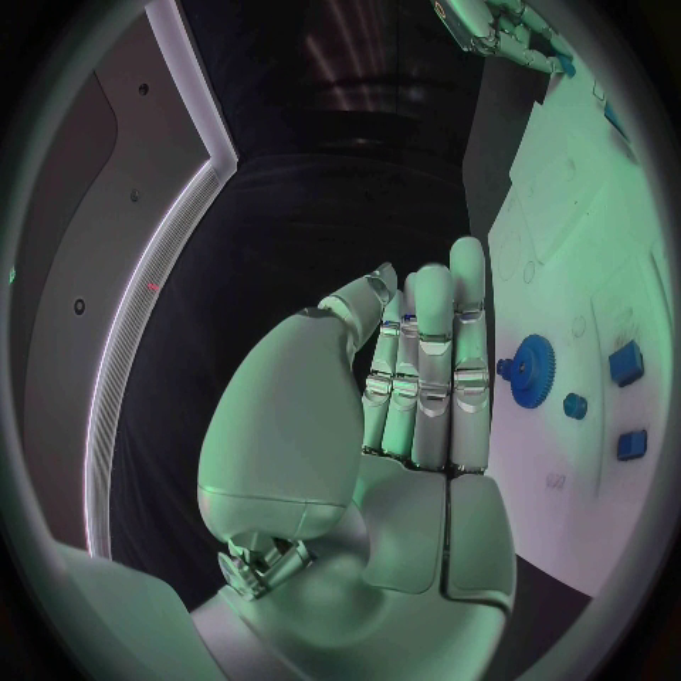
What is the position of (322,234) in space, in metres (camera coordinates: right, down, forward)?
(-0.090, -0.378, 0.801)

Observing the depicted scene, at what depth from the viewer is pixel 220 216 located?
1.065 m

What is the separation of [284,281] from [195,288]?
62.3 cm

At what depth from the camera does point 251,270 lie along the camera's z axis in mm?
831

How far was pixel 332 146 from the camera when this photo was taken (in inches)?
39.73

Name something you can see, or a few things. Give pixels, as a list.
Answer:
- gear (534,389)

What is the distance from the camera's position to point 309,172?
97.6cm

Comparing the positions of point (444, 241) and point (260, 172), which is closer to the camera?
point (444, 241)

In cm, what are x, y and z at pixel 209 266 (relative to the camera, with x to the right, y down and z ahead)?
(-77.6, -34.9, 92.4)

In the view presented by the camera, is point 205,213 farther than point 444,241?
Yes

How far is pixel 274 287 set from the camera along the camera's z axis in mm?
771

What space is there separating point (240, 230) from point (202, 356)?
0.608m

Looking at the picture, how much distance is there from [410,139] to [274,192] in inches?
32.73

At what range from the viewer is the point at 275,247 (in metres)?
0.840

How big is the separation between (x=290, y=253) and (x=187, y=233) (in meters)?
0.994

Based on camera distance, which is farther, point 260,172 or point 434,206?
point 260,172

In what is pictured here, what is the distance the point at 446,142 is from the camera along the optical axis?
2.406 feet

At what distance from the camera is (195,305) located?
33.75 inches
